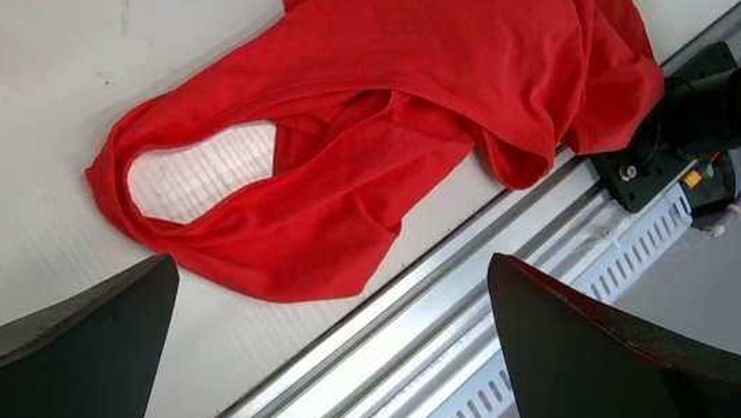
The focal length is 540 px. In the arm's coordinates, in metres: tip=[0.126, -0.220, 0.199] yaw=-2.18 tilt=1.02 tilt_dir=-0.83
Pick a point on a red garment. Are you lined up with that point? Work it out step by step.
Red garment: at (448, 29)
Where the gripper would land if lowered straight down: (231, 261)
Offset right in the picture ≈ 0.133 m
Offset up in the picture ≈ 0.150 m
Picture right, in the arm's axes = (cos(yaw), sin(yaw)) = (cos(-2.18), sin(-2.18)) = (-0.572, -0.820)
Picture up, in the arm's axes = (-sin(yaw), cos(yaw)) = (0.820, -0.572)
Move = offset right * picture right + offset up * picture up = 0.133 * (-0.572, -0.820) + 0.150 * (0.820, -0.572) = (0.047, -0.195) m
Target = tip + move = (0.126, -0.220) + (0.047, -0.195) = (0.173, -0.415) m
Distance to move = sqrt(0.047^2 + (-0.195)^2) = 0.201 m
Lined up (within 0.02 m)? 0.201 >= 0.02, so no
